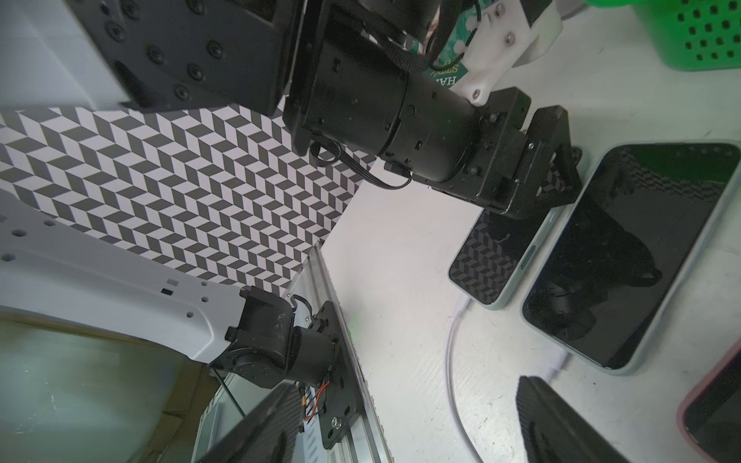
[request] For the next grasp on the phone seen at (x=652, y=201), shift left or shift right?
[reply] right
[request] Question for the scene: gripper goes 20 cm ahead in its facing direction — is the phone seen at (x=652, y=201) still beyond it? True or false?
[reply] false
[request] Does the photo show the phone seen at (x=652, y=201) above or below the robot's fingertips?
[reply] above
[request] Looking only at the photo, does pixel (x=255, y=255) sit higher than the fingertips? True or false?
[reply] true
